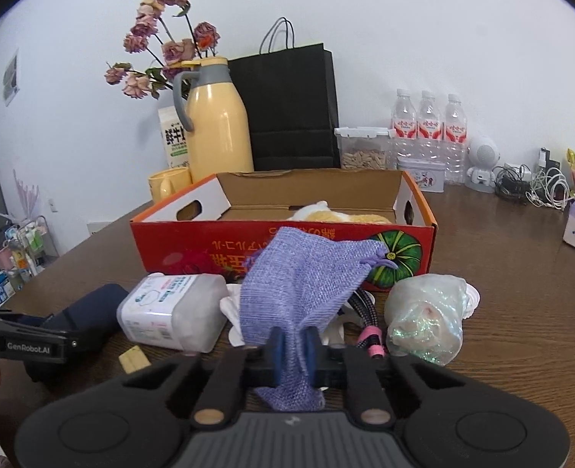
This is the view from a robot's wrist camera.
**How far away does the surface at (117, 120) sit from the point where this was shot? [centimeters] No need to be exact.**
88

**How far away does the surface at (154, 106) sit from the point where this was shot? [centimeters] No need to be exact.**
81

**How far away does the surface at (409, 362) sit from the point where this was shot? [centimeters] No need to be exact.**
8

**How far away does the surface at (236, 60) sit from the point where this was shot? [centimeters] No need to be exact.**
59

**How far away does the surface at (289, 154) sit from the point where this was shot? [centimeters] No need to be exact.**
63

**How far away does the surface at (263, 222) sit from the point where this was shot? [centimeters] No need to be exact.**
25

